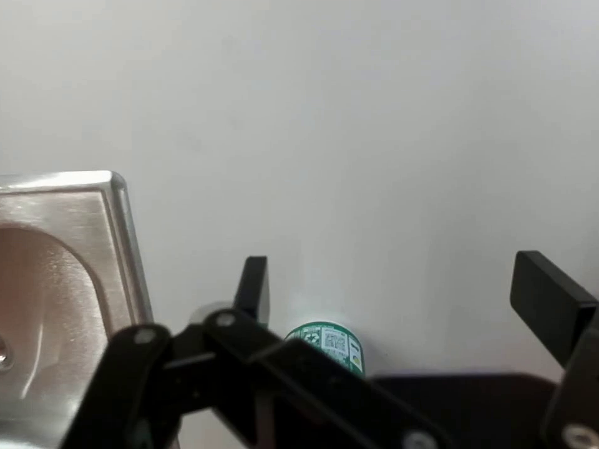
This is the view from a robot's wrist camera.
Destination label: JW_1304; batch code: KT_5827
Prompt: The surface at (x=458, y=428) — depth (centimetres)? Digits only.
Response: 8.3

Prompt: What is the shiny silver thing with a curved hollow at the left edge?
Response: A metal sink basin

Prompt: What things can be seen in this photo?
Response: A metal sink, a green and white printed round object, and a black gripper over a pale surface.

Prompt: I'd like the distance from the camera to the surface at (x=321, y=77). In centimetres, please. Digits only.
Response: 24.3

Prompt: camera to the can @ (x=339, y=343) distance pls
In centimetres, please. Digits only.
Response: 27.9

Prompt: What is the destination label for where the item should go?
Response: The destination label is JW_1304.

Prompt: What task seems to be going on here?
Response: The gripper seems to be reaching around near a green printed item, perhaps to pick it up, though the task isn't certain.

